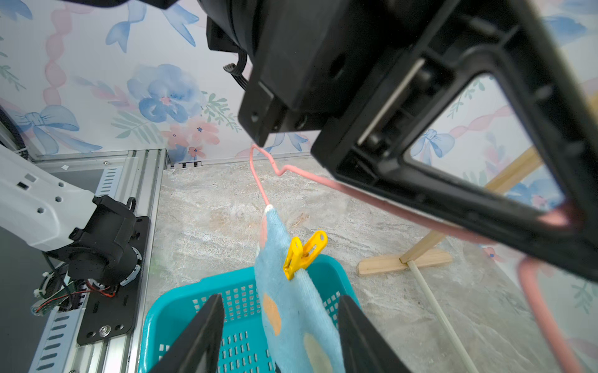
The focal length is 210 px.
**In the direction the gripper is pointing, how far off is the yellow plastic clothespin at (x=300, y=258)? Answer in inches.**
2.6 in

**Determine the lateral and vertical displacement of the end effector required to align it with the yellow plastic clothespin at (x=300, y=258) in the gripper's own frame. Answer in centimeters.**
right 1.0 cm, down 3.7 cm

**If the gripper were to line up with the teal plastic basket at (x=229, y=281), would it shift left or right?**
left

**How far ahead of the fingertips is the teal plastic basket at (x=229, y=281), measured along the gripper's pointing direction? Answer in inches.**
5.4 in

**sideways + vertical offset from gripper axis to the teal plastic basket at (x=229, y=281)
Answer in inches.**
left 3.1 in, down 5.7 in

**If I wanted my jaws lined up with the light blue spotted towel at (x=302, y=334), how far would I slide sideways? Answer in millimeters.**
right 13 mm

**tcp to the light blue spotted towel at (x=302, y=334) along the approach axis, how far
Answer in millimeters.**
41 mm

